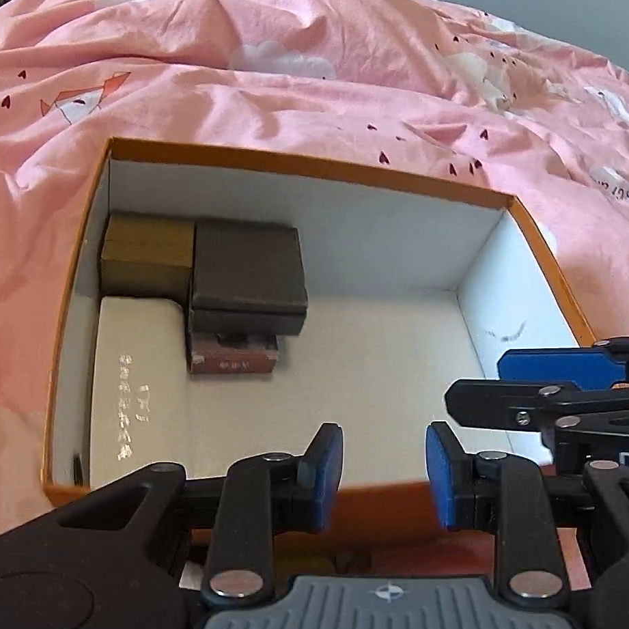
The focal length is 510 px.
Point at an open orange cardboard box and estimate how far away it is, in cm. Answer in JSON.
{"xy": [65, 302], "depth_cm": 18.8}
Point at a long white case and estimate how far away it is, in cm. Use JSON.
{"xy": [136, 375], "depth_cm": 26.7}
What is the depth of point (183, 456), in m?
0.26
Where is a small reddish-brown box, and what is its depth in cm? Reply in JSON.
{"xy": [232, 362], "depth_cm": 31.6}
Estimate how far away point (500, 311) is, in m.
0.39
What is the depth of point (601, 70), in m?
1.20
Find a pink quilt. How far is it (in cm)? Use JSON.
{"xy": [317, 61], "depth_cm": 59.9}
